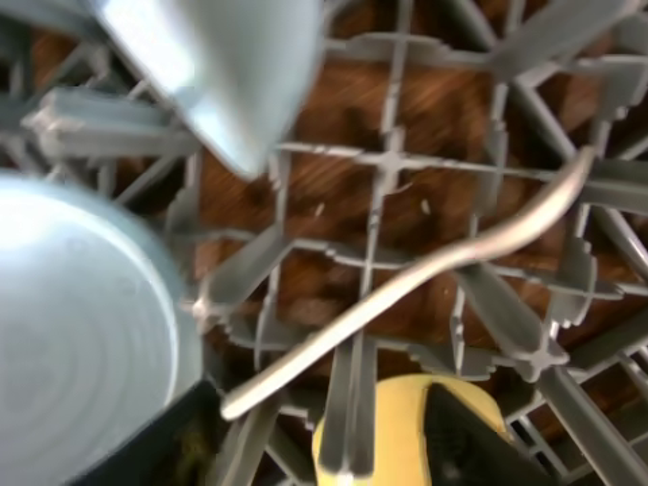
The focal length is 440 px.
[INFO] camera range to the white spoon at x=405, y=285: 153 mm
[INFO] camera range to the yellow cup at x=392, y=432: 140 mm
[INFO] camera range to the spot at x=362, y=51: 158 mm
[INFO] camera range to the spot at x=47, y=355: 106 mm
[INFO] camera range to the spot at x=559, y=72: 155 mm
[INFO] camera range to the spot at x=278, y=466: 200 mm
